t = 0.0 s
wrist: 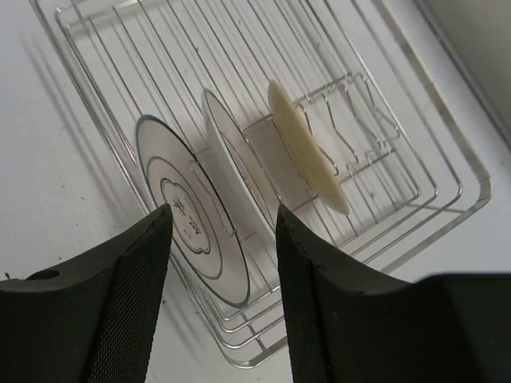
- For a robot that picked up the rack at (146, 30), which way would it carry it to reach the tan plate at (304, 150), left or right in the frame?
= right
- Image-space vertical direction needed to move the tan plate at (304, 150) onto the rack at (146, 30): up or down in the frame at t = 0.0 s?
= up
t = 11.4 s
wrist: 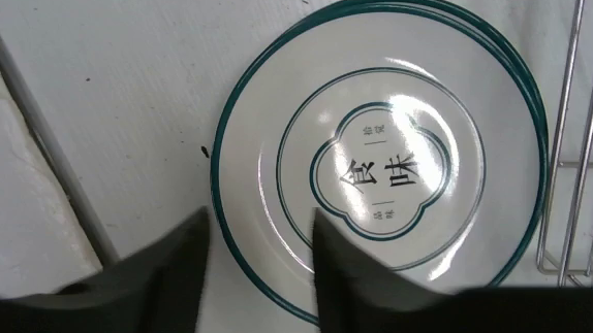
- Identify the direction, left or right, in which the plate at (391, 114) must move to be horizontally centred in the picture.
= left
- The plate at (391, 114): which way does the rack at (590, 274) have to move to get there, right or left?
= left
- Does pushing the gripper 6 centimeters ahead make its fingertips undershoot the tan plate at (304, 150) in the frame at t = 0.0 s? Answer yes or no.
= yes
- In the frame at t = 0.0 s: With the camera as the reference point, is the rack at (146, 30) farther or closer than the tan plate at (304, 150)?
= farther
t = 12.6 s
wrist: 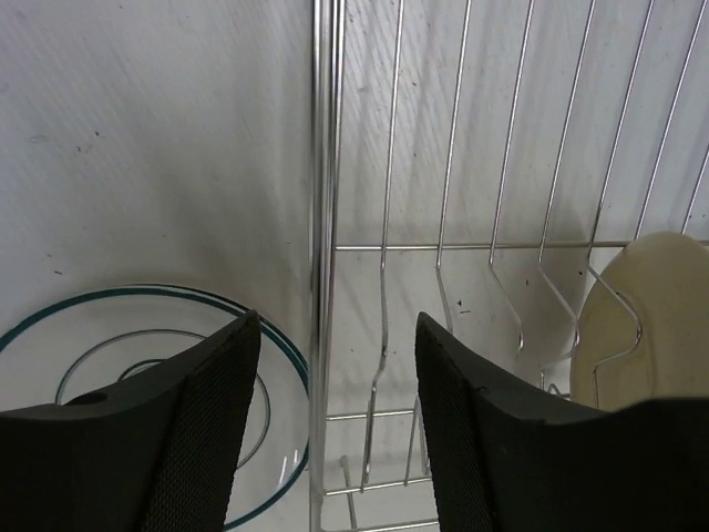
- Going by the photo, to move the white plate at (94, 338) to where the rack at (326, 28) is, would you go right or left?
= right
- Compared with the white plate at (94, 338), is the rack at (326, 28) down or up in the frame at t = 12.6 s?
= up
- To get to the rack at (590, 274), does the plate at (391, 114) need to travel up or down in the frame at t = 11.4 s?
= down
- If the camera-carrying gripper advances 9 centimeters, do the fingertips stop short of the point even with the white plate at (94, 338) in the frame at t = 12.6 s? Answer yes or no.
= no
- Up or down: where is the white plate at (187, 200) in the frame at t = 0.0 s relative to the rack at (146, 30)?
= down
